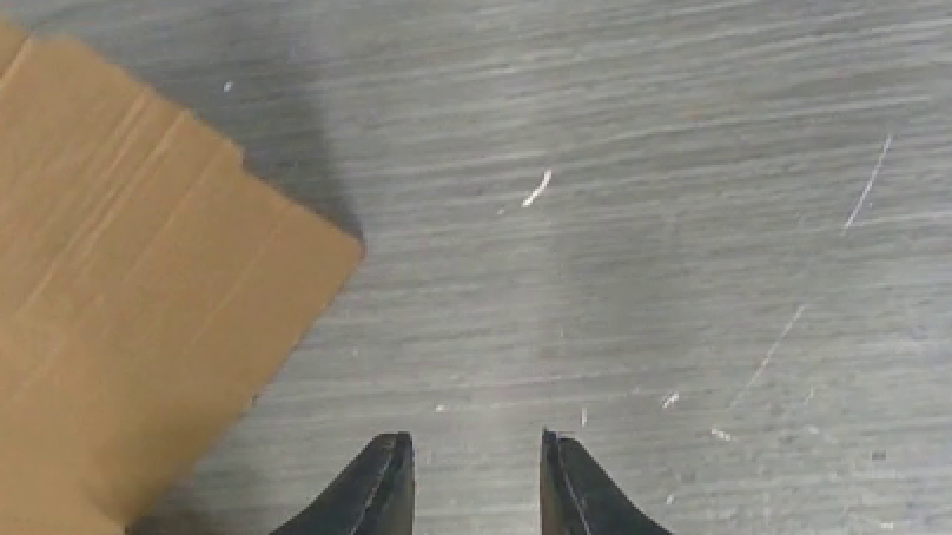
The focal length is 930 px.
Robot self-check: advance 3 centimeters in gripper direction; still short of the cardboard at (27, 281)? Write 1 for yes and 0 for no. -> 1
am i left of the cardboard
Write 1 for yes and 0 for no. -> 0
